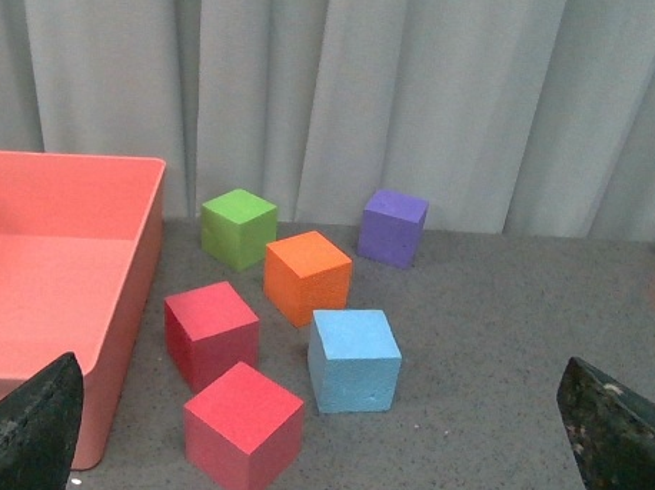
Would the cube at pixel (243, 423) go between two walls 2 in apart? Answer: No
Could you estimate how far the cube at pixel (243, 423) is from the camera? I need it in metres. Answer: 0.375
